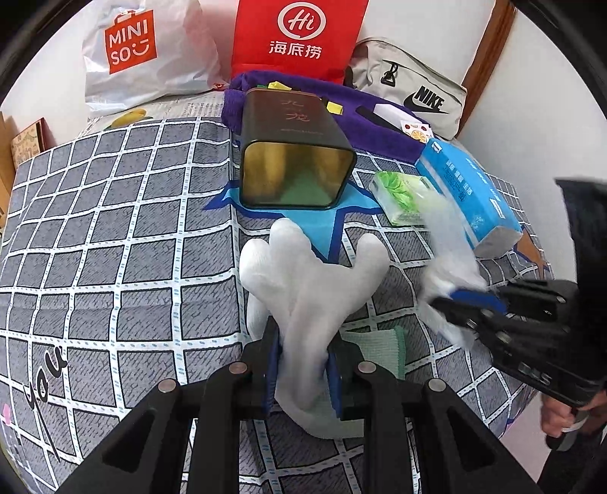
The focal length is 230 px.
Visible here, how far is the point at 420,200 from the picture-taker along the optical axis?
0.188 meters

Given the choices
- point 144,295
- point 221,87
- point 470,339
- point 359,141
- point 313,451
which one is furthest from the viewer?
point 221,87

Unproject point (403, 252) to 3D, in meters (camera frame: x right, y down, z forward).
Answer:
(0.088, -0.009, 0.183)

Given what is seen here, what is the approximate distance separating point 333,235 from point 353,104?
0.352 metres

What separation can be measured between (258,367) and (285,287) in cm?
3.9

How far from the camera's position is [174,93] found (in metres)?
0.269

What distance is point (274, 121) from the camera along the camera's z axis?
0.471ft

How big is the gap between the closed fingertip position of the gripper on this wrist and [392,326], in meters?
0.065

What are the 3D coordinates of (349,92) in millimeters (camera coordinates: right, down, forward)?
(99, -333, 358)

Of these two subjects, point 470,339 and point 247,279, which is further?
point 470,339

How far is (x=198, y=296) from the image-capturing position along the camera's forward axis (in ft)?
0.414

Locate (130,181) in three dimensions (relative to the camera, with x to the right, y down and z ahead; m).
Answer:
(-0.156, -0.076, 0.164)

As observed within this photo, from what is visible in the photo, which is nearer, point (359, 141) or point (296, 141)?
point (296, 141)

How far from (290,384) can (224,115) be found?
0.251 metres

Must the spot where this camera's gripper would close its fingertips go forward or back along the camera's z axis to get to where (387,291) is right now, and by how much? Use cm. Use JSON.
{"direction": "forward", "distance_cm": 2.7}

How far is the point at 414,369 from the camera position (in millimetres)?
132

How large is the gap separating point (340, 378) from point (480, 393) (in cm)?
16.3

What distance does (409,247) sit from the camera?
0.189m

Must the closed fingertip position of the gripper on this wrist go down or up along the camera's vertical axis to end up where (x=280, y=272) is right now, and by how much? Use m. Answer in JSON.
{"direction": "up", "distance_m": 0.030}

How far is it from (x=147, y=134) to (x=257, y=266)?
21.8 centimetres

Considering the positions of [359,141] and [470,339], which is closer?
[470,339]

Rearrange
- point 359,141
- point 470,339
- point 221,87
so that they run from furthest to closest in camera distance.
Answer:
point 221,87 > point 359,141 > point 470,339

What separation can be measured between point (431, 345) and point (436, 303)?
33 mm

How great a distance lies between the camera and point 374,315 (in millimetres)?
146

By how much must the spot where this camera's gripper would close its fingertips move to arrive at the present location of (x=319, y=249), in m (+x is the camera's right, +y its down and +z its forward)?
(0.015, -0.045, 0.038)

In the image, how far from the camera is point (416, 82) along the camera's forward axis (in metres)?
0.346

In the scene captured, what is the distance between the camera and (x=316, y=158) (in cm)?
14.7
